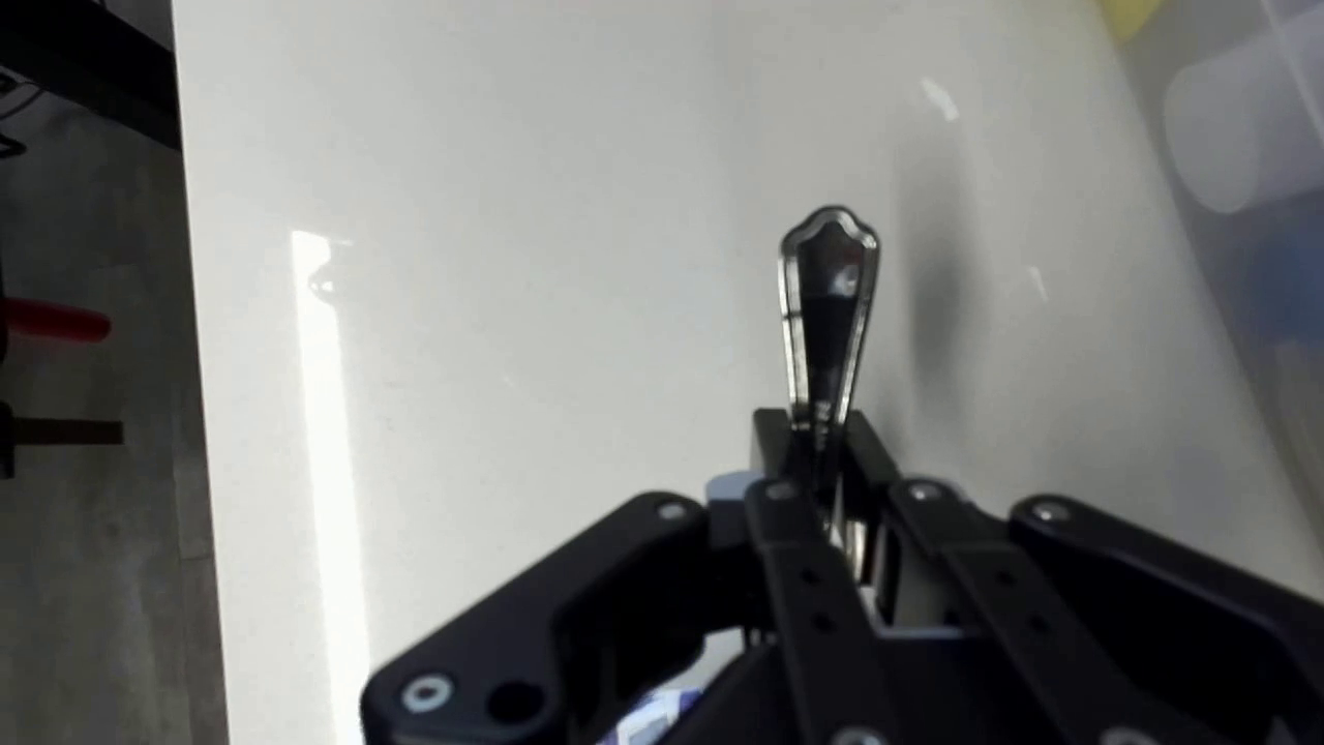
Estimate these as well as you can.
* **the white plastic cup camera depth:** 17 centimeters.
